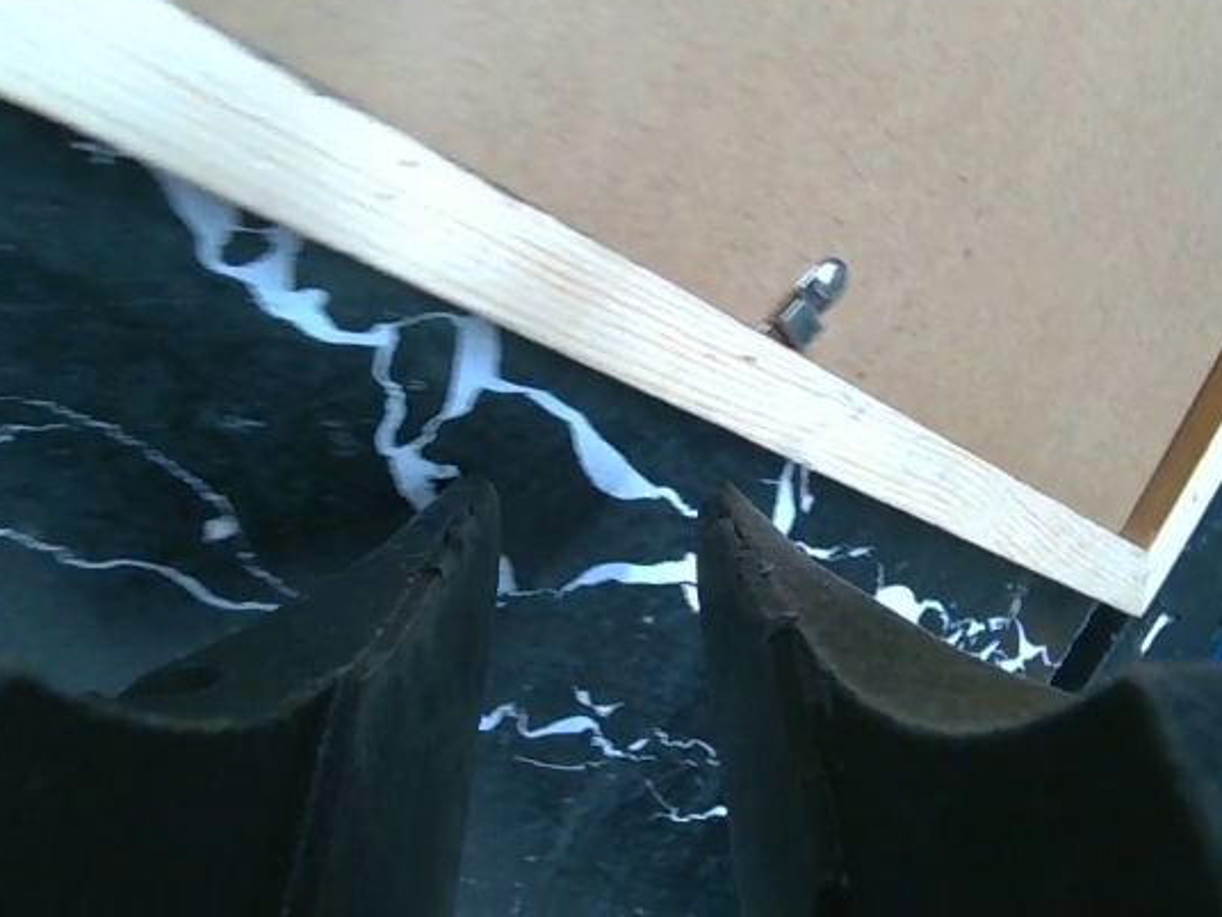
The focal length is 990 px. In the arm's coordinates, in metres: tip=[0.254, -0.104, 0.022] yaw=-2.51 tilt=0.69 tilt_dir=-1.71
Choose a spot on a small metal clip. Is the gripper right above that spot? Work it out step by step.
Small metal clip: at (796, 325)
Spot straight below the gripper: (562, 470)
Gap right in the picture ≈ 0.035 m
Gap up in the picture ≈ 0.023 m
Picture right, in the arm's axes = (cos(yaw), sin(yaw)) = (cos(-2.51), sin(-2.51)) = (-0.807, -0.590)
Picture up, in the arm's axes = (-sin(yaw), cos(yaw)) = (0.590, -0.807)
Move = gap right × picture right + gap up × picture up = 0.035 × (-0.807, -0.590) + 0.023 × (0.590, -0.807) = (-0.015, -0.039) m
New position = tip + move = (0.254, -0.104) + (-0.015, -0.039) = (0.239, -0.143) m
Distance to move = √((-0.015)² + (-0.039)²) = 0.042 m
Lined up (within 0.02 m)? 0.042 ≥ 0.02, so no
